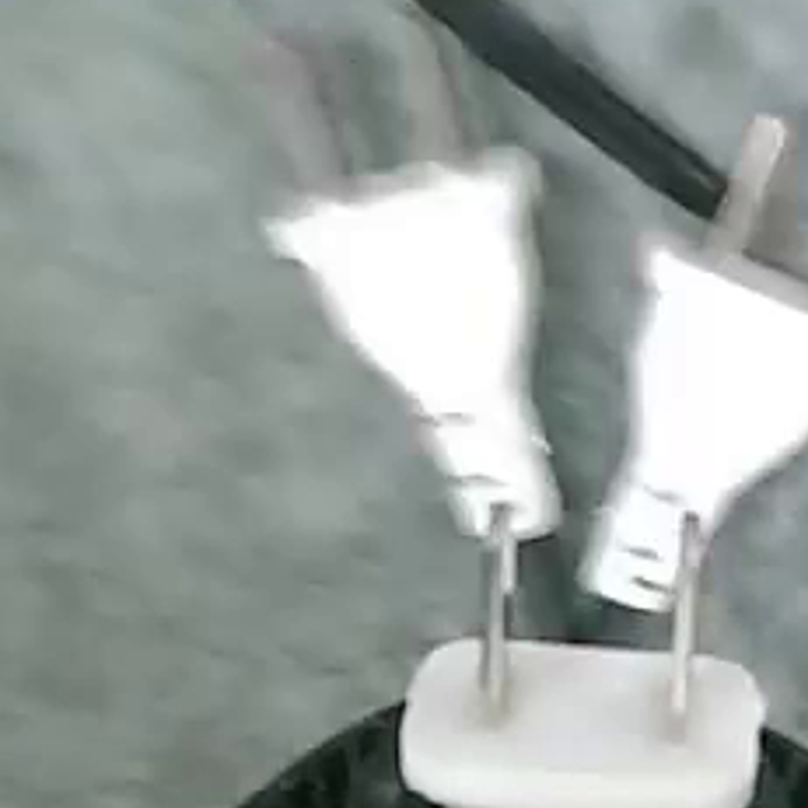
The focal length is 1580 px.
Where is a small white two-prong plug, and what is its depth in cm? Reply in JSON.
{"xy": [414, 250], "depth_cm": 15.1}
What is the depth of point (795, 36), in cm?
15.5
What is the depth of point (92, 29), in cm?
15.4
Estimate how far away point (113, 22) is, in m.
0.154
